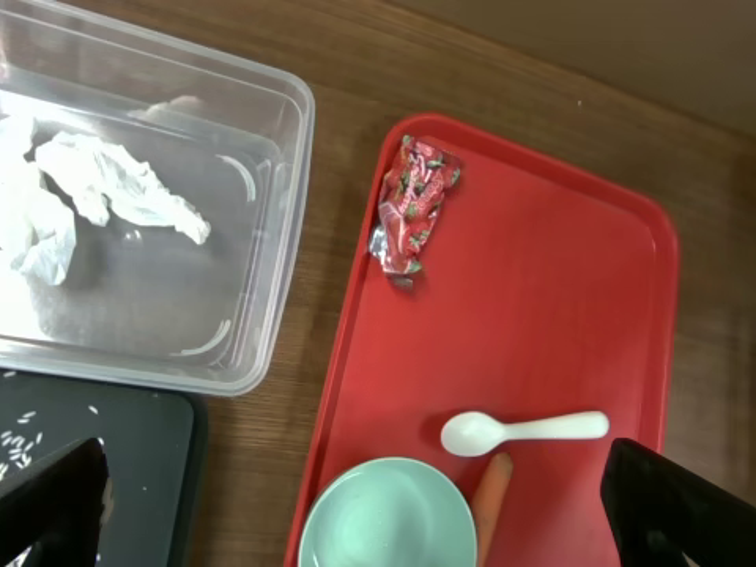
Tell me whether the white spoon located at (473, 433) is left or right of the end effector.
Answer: right
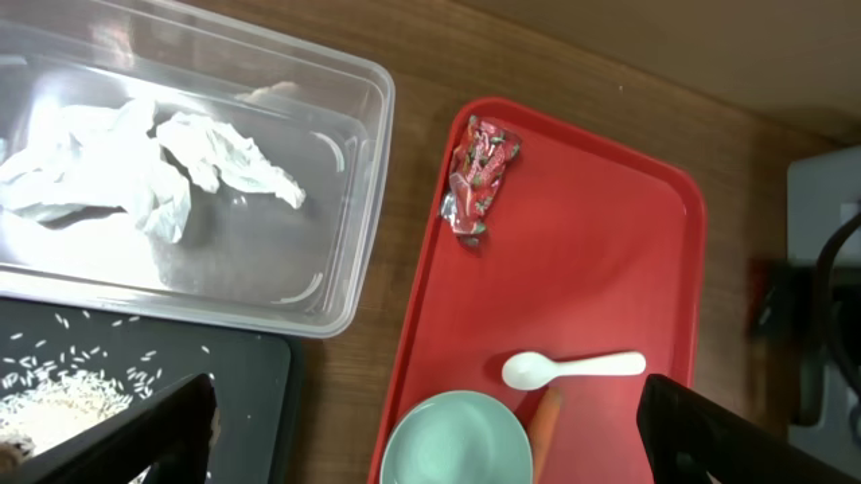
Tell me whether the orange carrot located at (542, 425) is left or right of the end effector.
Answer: right
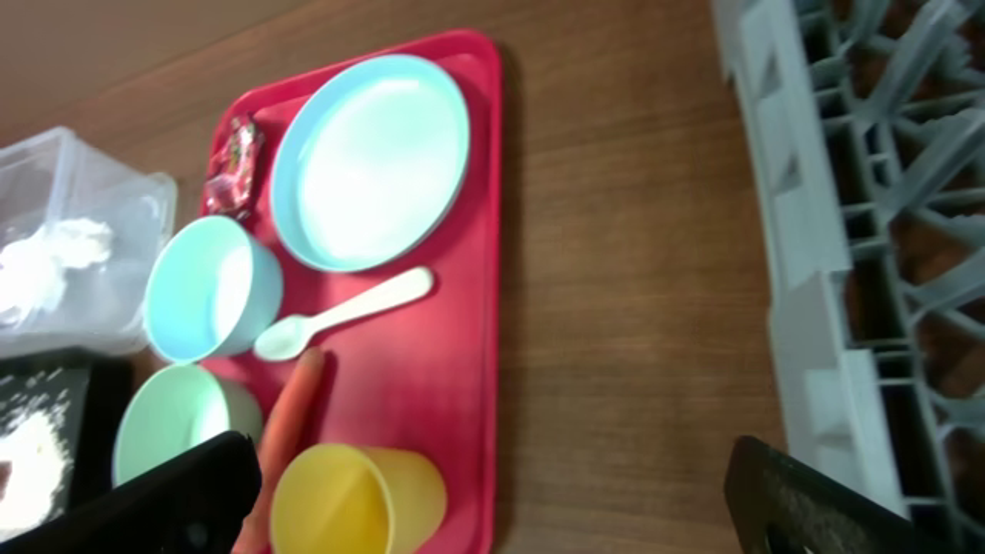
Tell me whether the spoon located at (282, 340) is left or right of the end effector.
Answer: left
